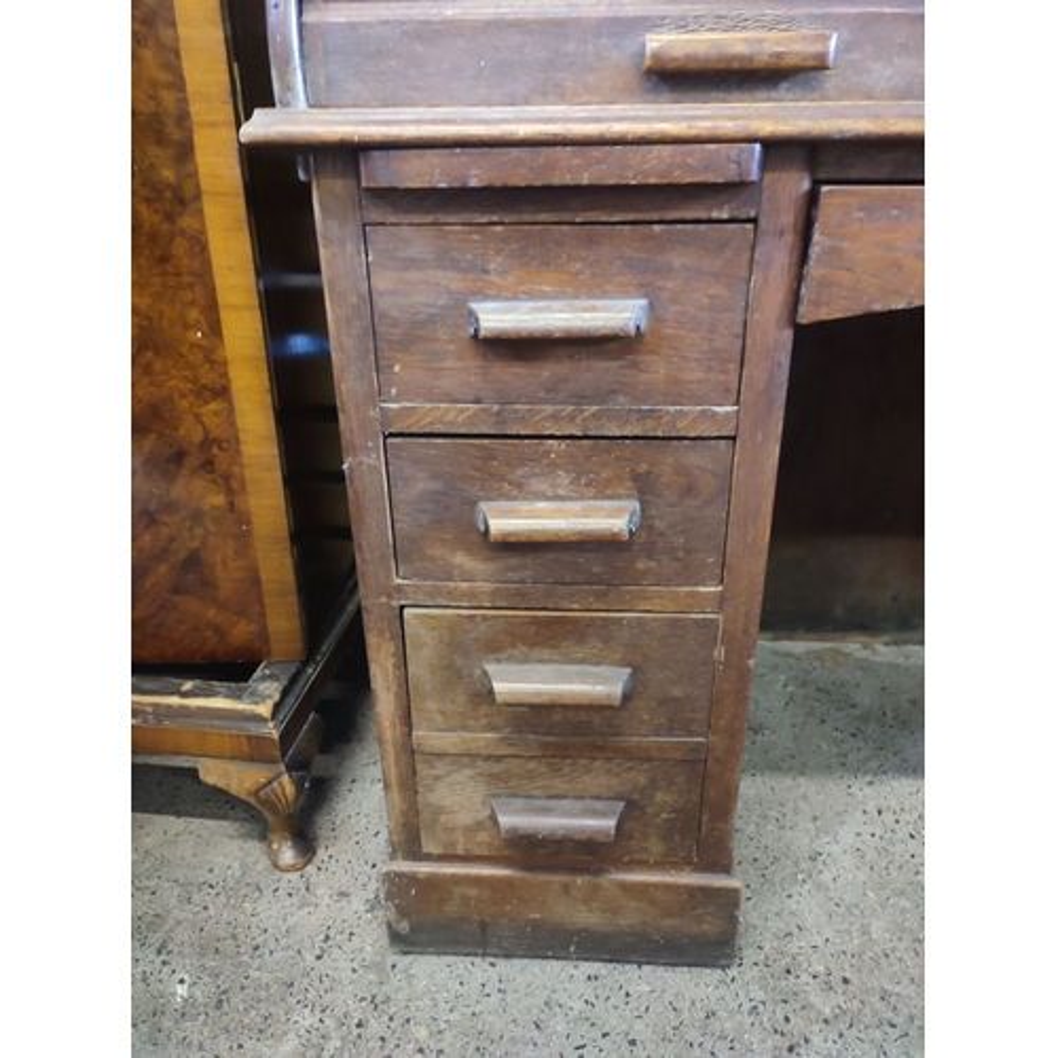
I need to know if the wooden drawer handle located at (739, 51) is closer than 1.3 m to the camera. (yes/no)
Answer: yes
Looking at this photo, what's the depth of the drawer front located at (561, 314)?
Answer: 0.891 m
